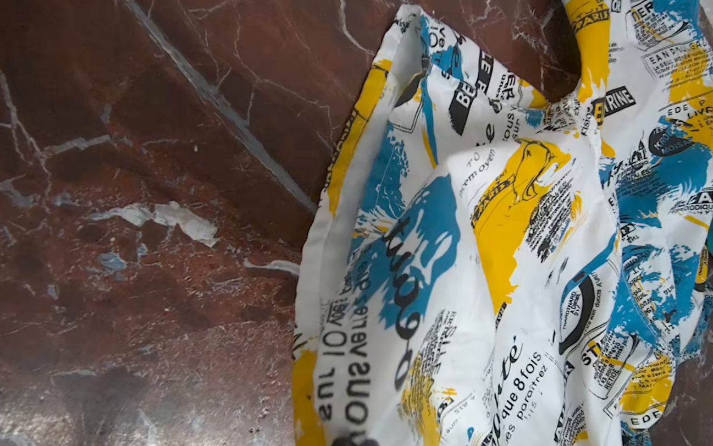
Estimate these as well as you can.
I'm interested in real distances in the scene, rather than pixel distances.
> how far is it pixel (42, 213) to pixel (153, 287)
Approximately 5.4 cm.
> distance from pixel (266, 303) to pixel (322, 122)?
~10.6 cm
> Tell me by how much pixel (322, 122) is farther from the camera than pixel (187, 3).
About 3.4 cm.
